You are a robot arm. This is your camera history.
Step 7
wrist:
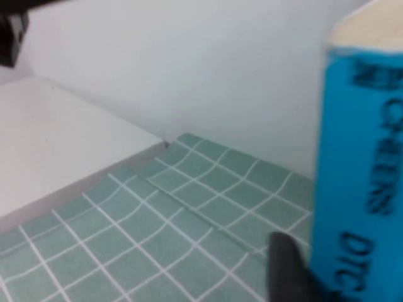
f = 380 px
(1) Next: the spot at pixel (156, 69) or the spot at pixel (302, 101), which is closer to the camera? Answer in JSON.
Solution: {"value": "spot at pixel (302, 101)"}
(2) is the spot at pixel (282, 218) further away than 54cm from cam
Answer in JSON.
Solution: {"value": false}
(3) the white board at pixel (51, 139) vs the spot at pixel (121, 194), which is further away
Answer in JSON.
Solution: {"value": "white board at pixel (51, 139)"}
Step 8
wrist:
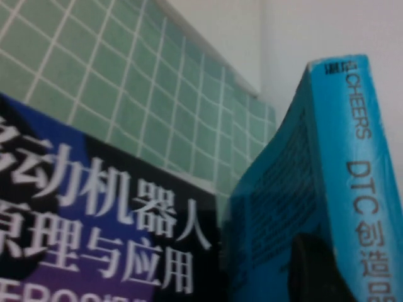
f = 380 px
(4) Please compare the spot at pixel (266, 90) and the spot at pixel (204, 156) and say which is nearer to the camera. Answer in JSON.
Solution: {"value": "spot at pixel (204, 156)"}
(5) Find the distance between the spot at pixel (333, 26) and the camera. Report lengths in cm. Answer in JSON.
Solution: {"value_cm": 68.3}
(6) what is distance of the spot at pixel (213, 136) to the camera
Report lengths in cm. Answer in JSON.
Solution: {"value_cm": 51.5}
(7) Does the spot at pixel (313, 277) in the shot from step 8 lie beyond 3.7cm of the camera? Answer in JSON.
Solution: {"value": true}
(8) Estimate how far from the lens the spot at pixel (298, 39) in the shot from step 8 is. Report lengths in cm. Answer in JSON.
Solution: {"value_cm": 72.4}
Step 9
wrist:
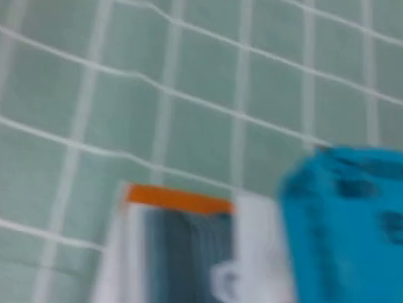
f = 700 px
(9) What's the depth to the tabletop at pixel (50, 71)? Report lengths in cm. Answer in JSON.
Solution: {"value_cm": 38.3}
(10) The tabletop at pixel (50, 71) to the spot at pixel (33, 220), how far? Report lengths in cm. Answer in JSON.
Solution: {"value_cm": 9.1}
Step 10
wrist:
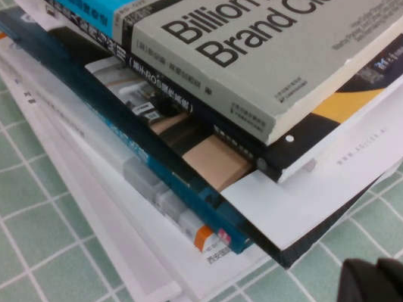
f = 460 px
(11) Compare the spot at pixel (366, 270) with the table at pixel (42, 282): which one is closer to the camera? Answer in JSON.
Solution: {"value": "spot at pixel (366, 270)"}
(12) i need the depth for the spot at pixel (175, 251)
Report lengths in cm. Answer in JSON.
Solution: {"value_cm": 32.0}
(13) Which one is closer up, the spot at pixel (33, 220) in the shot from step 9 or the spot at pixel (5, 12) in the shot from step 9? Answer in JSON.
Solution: {"value": "spot at pixel (33, 220) in the shot from step 9"}
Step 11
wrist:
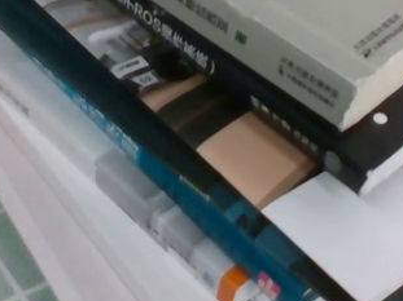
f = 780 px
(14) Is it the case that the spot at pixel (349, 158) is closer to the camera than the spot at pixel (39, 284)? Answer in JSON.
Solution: {"value": true}
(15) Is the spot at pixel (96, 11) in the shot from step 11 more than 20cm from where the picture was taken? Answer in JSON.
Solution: {"value": true}
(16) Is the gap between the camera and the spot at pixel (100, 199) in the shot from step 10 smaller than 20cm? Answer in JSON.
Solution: {"value": false}
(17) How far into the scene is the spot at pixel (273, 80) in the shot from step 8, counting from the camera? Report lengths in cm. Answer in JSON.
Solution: {"value_cm": 72.1}
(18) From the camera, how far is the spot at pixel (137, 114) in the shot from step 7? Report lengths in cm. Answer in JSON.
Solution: {"value_cm": 66.6}
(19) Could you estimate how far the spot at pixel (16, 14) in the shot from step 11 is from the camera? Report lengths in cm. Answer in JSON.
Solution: {"value_cm": 38.4}
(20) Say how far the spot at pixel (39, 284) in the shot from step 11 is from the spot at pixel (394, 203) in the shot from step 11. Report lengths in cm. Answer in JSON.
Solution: {"value_cm": 18.4}
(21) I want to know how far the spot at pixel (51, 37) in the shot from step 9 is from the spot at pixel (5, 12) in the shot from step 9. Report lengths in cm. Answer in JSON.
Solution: {"value_cm": 2.9}
